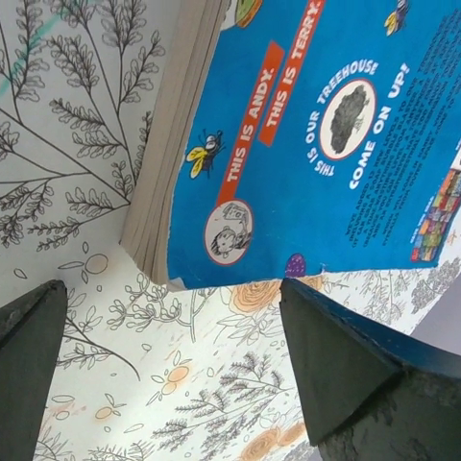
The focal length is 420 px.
**How far laterally do the gripper fingers have to travel to be aligned with the book, in cm? A rough figure will do. Tell me briefly.**
Roughly 6 centimeters to the right.

**How deep is the book relative to the fingertips, in the gripper's pointing direction, in cm? A rough figure will do. Tell me briefly.**
Estimated 5 centimeters.

